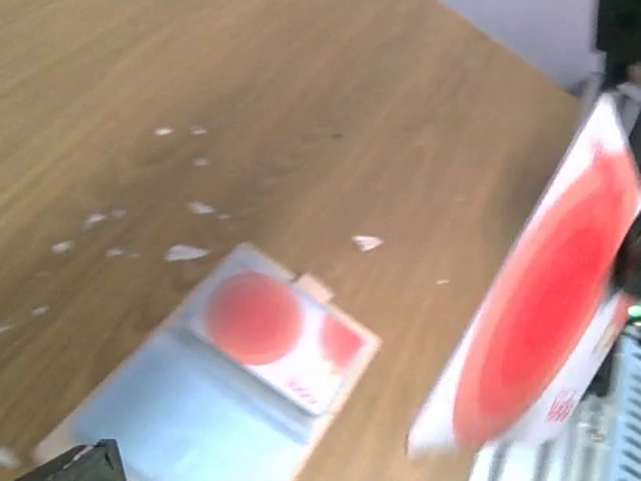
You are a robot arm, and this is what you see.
> If the image were rotated 180 degrees in its own plane, which side of the red disc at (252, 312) would the red-marked card at (548, 320) be on, left or right?
left
> If the robot pushed the red-marked card at (548, 320) sideways toward the red disc, would it push to the right or left, as seen by the camera?
left
> By the rule that equal-sized things look smaller with distance, which of two equal-sized objects at these positions would seem largest, the red disc or the red-marked card at (548, 320)?
the red-marked card
> With +z pointing forward from the camera, does the red-marked card at (548, 320) have the greater z coordinate compared with the red disc?
no
